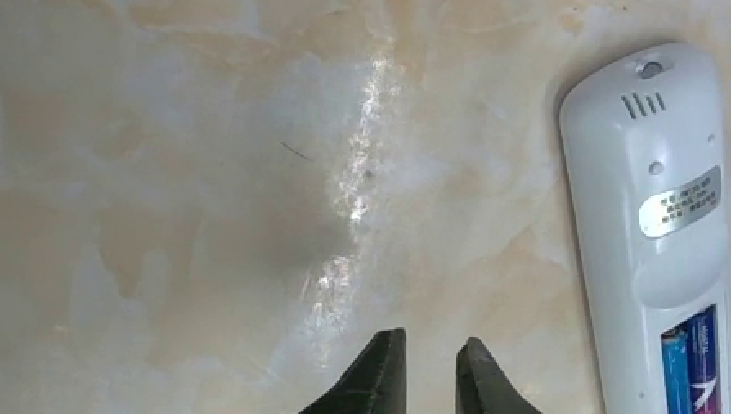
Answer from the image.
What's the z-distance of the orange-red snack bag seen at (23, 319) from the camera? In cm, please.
I don't see an orange-red snack bag.

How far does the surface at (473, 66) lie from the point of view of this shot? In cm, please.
16.8cm.

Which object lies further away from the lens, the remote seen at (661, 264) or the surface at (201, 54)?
The remote seen at (661, 264).

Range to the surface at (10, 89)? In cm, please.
13.5cm.

